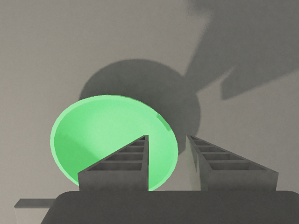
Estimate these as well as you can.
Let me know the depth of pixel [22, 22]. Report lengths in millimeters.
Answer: 175 millimeters.
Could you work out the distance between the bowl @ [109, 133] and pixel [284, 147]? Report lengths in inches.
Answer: 6 inches.
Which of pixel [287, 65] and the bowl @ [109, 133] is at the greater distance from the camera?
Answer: The bowl @ [109, 133].
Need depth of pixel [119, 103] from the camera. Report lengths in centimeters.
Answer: 19 centimeters.
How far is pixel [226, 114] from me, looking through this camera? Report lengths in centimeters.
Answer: 20 centimeters.
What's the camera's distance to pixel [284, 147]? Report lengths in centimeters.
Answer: 22 centimeters.
